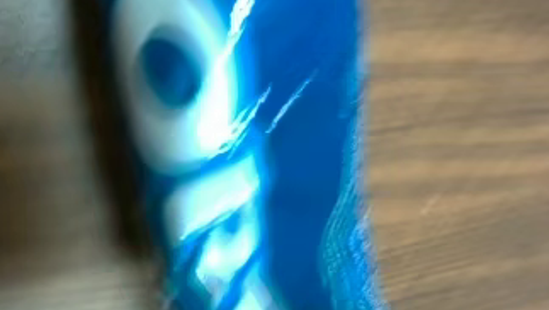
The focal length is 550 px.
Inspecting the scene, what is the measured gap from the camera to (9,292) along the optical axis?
0.11 m

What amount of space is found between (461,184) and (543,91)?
40 mm

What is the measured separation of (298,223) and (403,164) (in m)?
0.06

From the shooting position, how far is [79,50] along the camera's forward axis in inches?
4.38

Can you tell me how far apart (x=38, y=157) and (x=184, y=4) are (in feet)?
0.15

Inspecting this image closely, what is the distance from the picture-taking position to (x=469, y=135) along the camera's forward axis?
16.2 cm

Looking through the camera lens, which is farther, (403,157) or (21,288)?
(403,157)

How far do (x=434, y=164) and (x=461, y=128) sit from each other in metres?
0.01

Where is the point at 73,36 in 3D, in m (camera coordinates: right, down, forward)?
(-0.041, -0.024, 0.110)

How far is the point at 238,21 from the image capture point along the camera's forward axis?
0.299 ft

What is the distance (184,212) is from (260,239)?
14 mm

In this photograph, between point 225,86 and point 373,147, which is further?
point 373,147

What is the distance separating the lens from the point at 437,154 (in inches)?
6.20

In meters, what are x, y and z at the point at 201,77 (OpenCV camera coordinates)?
(-0.012, -0.013, 0.092)

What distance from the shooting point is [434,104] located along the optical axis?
155 mm

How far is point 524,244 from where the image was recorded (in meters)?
0.18

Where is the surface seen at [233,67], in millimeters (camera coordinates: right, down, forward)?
(-7, -14, 92)

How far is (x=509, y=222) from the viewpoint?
0.17m

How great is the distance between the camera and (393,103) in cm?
14.9

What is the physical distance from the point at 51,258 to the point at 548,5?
6.05 inches

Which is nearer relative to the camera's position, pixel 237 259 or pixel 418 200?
pixel 237 259
